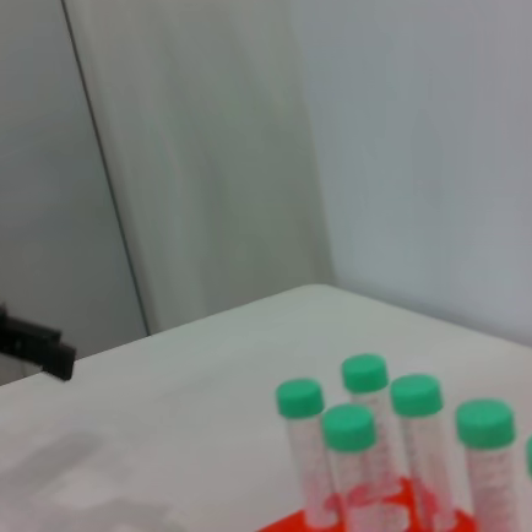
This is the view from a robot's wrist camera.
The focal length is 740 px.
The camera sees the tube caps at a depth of 0.310 m.
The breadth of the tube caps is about 0.020 m.
